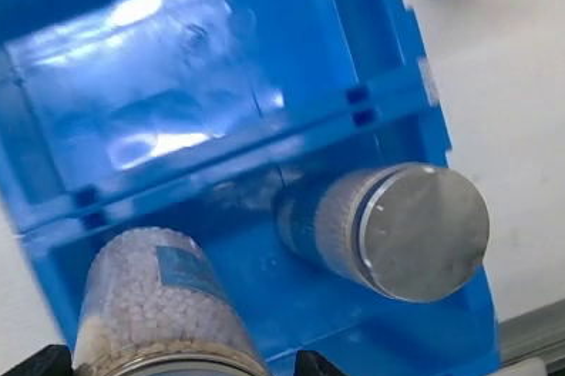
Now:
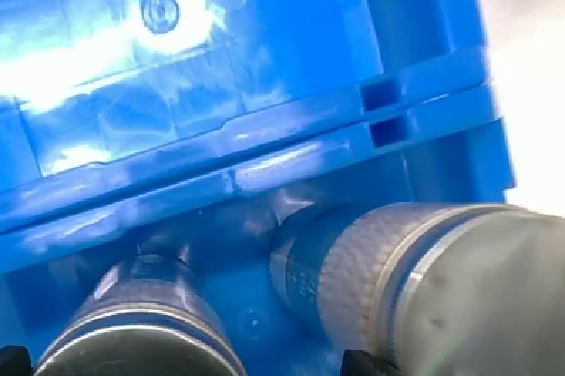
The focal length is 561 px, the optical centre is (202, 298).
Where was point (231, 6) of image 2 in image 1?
[241, 33]
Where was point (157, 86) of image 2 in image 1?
[193, 93]
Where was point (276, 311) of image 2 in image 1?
[288, 254]
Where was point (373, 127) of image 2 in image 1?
[353, 115]
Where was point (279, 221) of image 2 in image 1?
[287, 185]
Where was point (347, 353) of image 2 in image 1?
on the gripper
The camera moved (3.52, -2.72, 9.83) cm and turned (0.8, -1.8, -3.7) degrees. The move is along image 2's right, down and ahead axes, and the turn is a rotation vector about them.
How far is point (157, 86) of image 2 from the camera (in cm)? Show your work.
Same point in image 1: (193, 93)
Lens distortion: small
With the camera's turn undone = (193, 93) rotated by (-0.8, 1.8, 3.7) degrees = (224, 102)
Parallax in x = 224 − 157 = 67 px
Pixels from centre = 224 − 202 = 22 px
Depth = (focal length × move right − pixels from centre × move ahead) ÷ parallax = (561 × 3.52 − 22 × 9.83) ÷ 67 = (1974.72 − 216.26) ÷ 67 = 1758.46 ÷ 67 = 26.2 cm
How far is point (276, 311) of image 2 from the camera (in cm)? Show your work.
Same point in image 1: (288, 254)
Lens distortion: small
With the camera's turn undone = (288, 254) rotated by (-0.8, 1.8, 3.7) degrees = (308, 268)
Parallax in y = 268 − 311 = -43 px
Pixels from centre = 268 − 298 = -30 px
Depth = (focal length × move down − pixels from centre × move ahead) ÷ parallax = (561 × (-2.72) − (-30) × 9.83) ÷ (-43) = (-1525.92 − (-294.9)) ÷ (-43) = -1231.02 ÷ (-43) = 28.6 cm
